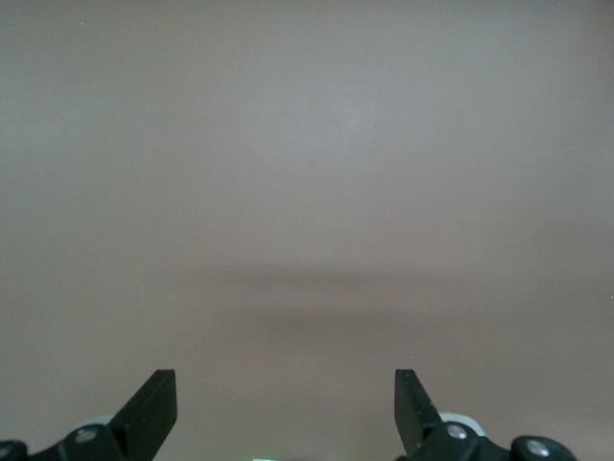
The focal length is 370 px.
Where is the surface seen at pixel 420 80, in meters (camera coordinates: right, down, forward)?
(0.176, -0.246, 0.590)

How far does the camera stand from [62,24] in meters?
0.61

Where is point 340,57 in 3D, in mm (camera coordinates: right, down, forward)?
(48, -284, 592)

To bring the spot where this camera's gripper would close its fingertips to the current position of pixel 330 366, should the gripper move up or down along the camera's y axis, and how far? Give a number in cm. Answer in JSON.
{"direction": "down", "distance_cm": 17.3}

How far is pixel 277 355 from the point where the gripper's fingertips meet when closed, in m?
0.53

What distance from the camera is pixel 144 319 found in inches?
26.50

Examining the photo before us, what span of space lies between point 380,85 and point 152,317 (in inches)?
22.15

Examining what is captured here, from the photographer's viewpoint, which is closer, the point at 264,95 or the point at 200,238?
the point at 264,95

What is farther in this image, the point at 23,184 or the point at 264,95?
the point at 23,184

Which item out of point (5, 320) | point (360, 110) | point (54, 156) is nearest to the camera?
point (360, 110)

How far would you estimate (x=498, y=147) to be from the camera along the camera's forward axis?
0.60 meters

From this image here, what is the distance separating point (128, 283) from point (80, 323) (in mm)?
124

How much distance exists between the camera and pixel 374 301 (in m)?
0.64

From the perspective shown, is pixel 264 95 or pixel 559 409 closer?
pixel 264 95

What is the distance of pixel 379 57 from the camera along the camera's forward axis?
589 millimetres

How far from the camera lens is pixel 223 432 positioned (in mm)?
693

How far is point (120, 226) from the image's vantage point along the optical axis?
0.65m

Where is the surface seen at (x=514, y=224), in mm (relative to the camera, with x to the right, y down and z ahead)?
(339, -17, 612)

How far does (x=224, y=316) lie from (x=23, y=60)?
551 mm

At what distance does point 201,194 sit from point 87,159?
20.9 cm

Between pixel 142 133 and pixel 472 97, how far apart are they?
547 millimetres

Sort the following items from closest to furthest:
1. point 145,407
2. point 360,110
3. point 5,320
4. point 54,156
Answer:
point 145,407 < point 360,110 < point 54,156 < point 5,320

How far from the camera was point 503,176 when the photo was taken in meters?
0.60

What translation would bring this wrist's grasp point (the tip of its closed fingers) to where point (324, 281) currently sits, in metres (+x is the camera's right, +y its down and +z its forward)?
(0.036, 0.019, 0.480)

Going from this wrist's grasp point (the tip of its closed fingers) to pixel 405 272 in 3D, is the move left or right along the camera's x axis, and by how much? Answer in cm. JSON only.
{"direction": "right", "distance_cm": 17.3}

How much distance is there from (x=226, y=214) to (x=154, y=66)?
0.27 m

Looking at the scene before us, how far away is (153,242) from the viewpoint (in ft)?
2.14
